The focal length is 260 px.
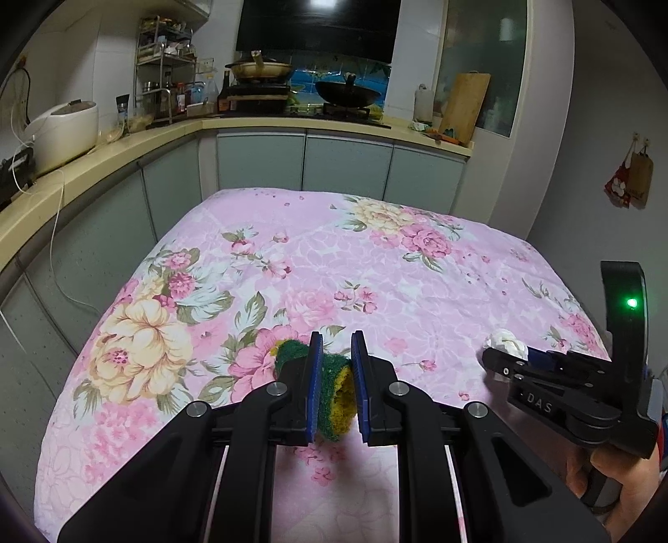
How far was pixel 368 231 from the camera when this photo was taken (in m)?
0.342

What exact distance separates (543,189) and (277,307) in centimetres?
123.5

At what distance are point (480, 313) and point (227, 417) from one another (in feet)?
0.878

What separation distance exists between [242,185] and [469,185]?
3.304 ft

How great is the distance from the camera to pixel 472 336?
22.4cm

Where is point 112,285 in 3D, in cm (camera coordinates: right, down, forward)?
(-48.8, 1.8, 41.3)

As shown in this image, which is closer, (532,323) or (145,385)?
(145,385)

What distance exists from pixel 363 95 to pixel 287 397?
1.256 m

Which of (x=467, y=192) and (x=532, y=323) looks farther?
(x=467, y=192)

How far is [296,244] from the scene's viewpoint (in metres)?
0.297

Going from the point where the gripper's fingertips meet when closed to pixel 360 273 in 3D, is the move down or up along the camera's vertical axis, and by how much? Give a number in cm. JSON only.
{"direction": "up", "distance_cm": 3.9}

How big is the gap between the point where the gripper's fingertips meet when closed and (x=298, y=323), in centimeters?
8.7

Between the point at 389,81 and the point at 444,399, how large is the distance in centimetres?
162.9

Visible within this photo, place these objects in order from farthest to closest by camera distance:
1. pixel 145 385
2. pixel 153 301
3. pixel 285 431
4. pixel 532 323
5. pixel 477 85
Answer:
pixel 477 85, pixel 532 323, pixel 153 301, pixel 145 385, pixel 285 431

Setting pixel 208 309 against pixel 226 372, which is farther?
pixel 208 309

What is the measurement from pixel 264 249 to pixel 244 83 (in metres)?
1.117

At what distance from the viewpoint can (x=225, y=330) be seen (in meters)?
0.194

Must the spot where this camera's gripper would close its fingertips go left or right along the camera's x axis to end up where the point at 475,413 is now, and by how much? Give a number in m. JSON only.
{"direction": "right", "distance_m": 0.043}

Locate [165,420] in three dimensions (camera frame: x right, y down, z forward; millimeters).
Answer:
(-114, 97, 126)

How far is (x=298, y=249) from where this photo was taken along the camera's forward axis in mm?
290

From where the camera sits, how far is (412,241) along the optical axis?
34.2 centimetres

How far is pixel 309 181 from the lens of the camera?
101.6cm

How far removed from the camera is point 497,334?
0.670 ft

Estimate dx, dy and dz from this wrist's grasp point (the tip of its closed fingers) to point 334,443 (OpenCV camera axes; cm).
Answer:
(0.1, 7.0, 0.7)

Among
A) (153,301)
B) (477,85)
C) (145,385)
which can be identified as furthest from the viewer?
(477,85)

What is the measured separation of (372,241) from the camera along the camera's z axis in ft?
1.064

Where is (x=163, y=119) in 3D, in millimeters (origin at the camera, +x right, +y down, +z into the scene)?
(-735, -679, 769)
